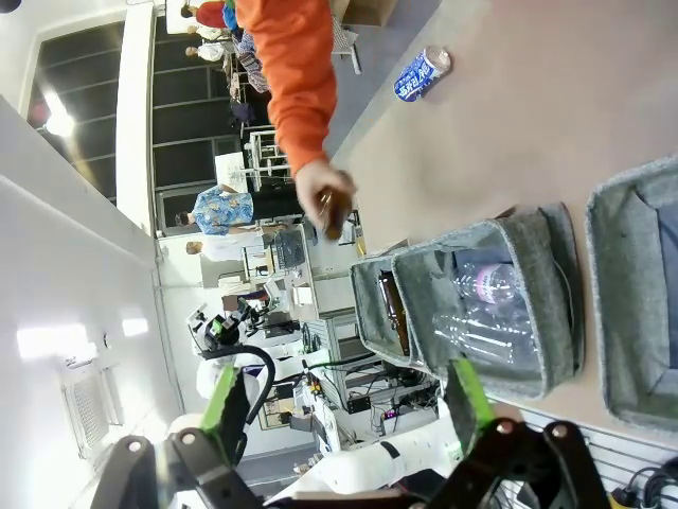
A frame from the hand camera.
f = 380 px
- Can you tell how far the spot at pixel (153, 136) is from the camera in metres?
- About 6.00 m
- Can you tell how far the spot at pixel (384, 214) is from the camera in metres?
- About 0.92 m
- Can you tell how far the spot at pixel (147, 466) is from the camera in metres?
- About 0.08 m
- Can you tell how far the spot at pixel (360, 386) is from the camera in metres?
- About 2.66 m
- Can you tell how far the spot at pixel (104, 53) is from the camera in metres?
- About 5.40 m
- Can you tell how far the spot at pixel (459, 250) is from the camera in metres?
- About 0.63 m
